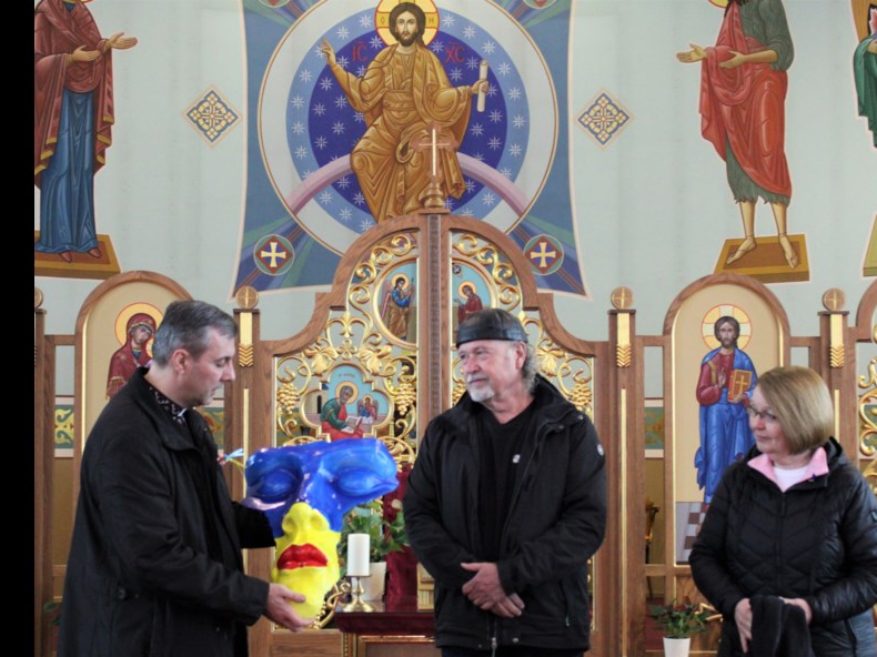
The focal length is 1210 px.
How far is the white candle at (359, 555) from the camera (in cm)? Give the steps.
Endpoints: (358, 532), (358, 577)
Physical size ~ 17.8 cm
Size in pixels = 577 - 532 = 45 px
Depth = focal length * physical size / size in pixels = 1210 * 17.8 / 45 = 478.6 cm
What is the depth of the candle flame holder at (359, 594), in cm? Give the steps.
Endpoints: (359, 577), (359, 612)
Physical size ~ 14.2 cm
Size in pixels = 612 - 577 = 35 px
Depth = focal length * physical size / size in pixels = 1210 * 14.2 / 35 = 490.9 cm
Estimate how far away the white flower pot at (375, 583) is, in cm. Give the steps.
Endpoints: (375, 562), (372, 601)
Physical size ~ 17.4 cm
Size in pixels = sqrt((375 - 372)**2 + (601 - 562)**2) = 39 px
Depth = focal length * physical size / size in pixels = 1210 * 17.4 / 39 = 539.8 cm
